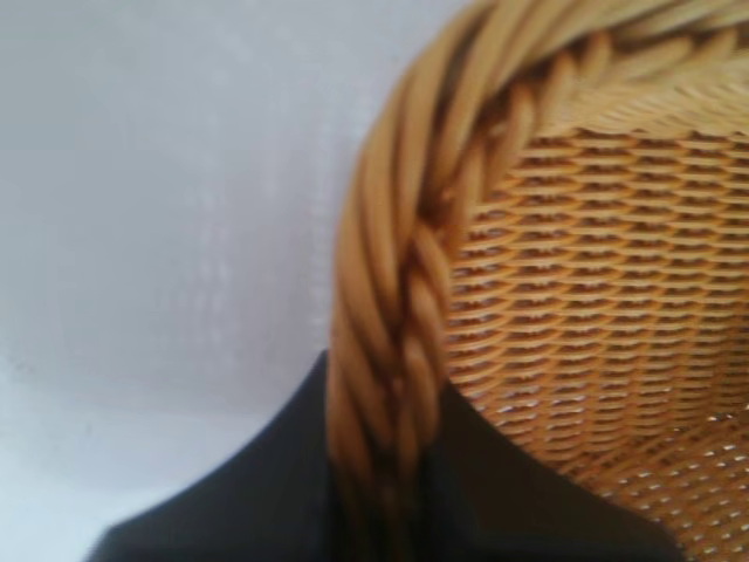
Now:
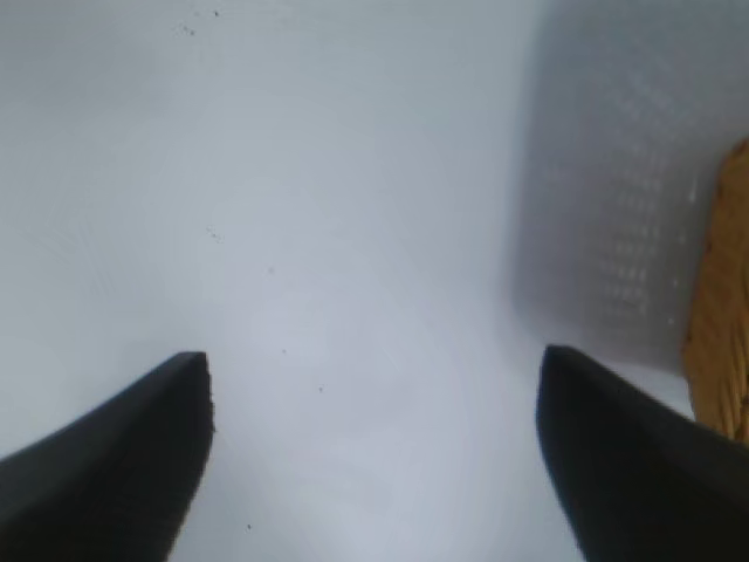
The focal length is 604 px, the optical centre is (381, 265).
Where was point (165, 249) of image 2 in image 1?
out of view
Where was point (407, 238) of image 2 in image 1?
out of view
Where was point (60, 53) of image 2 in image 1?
out of view
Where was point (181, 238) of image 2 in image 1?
out of view
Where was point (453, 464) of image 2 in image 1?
out of view
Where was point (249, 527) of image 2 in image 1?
out of view
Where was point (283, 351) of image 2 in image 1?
out of view
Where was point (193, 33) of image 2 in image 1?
out of view
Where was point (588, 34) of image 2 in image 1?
out of view
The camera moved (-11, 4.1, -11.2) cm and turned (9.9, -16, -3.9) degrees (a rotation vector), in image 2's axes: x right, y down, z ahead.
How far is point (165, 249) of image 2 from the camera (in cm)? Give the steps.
In image 1: out of view, so can't triangulate
Estimated depth ≈ 29.4 cm
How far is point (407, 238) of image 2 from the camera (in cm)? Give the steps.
In image 1: out of view, so can't triangulate
Estimated depth ≈ 29.7 cm
